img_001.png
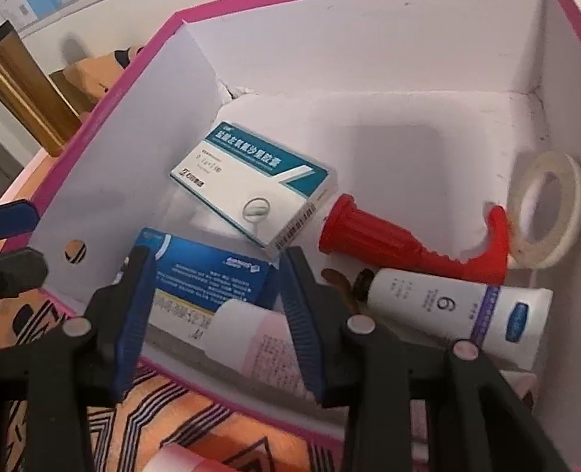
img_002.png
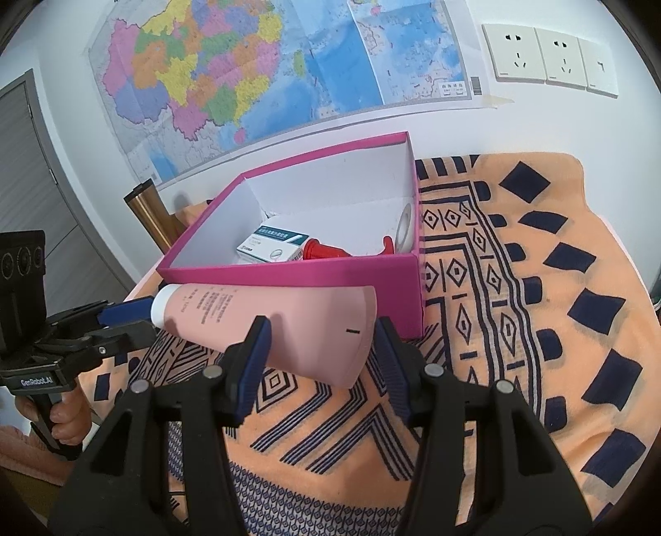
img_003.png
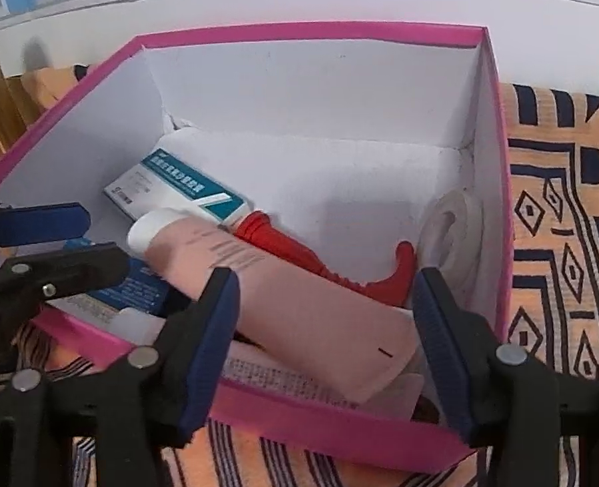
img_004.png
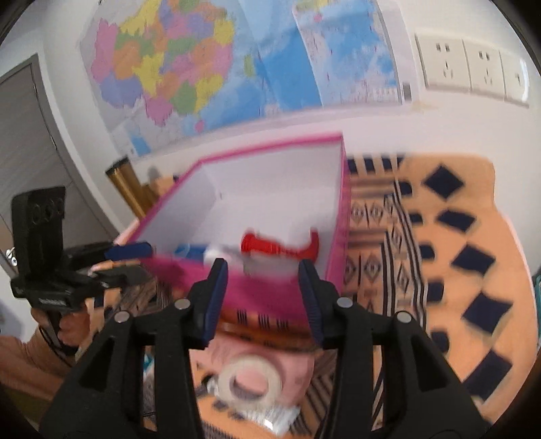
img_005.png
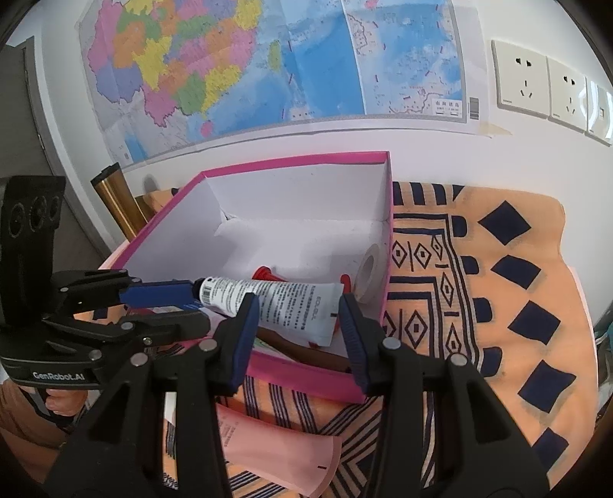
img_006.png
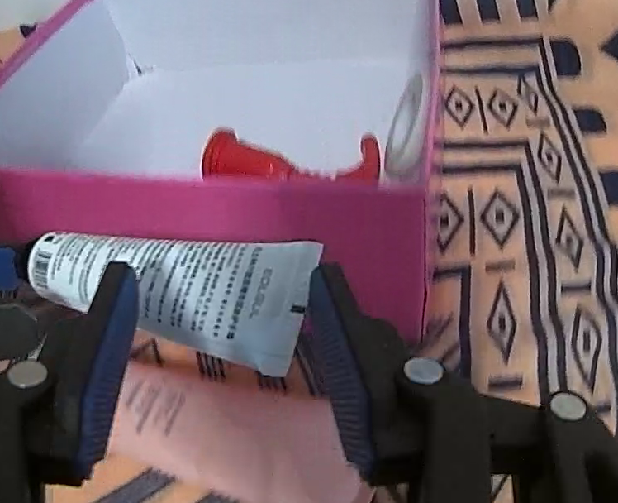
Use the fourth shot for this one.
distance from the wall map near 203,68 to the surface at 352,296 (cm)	45.4
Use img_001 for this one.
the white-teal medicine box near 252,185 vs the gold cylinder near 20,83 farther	gold cylinder
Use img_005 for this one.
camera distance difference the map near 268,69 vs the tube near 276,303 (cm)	13.1
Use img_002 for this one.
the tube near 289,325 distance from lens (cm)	12.4
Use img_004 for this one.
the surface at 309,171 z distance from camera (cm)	34.4
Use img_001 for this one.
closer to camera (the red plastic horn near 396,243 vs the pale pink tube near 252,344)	pale pink tube
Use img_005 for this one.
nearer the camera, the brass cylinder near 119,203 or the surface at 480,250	surface at 480,250
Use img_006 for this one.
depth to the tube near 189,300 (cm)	12.8
